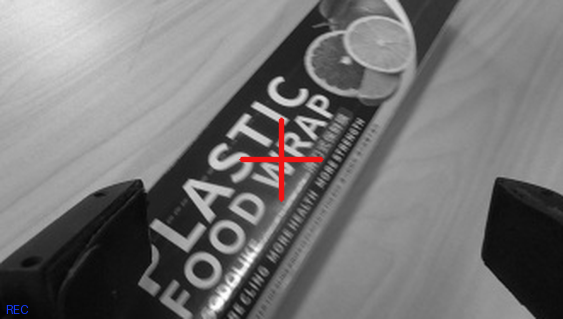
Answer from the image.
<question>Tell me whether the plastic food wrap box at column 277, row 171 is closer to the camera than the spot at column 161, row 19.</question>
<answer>yes</answer>
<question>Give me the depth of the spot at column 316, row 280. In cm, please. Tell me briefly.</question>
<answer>It's roughly 15.4 centimeters from the lens.</answer>
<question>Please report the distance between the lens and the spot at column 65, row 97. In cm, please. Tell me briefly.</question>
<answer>18.0 centimeters, roughly.</answer>
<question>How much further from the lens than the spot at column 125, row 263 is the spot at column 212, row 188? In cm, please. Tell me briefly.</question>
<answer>Depth difference is 5.4 centimeters.</answer>
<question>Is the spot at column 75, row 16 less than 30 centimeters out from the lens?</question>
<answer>yes</answer>
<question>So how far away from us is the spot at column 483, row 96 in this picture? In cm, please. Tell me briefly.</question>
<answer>It's about 21.3 centimeters away.</answer>
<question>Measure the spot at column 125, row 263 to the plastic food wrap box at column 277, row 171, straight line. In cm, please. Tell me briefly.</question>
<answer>Just about 6.9 centimeters.</answer>
